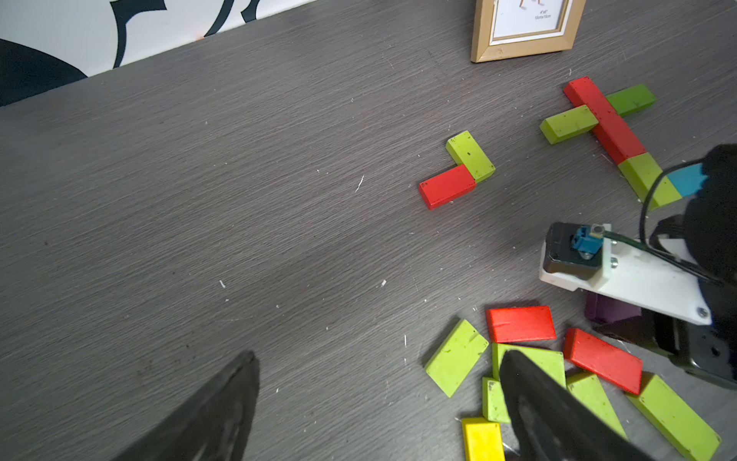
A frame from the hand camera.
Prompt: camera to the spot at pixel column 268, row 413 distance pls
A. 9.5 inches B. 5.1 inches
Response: A

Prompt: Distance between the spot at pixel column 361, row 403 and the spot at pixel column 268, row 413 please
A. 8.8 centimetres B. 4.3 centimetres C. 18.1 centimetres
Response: A

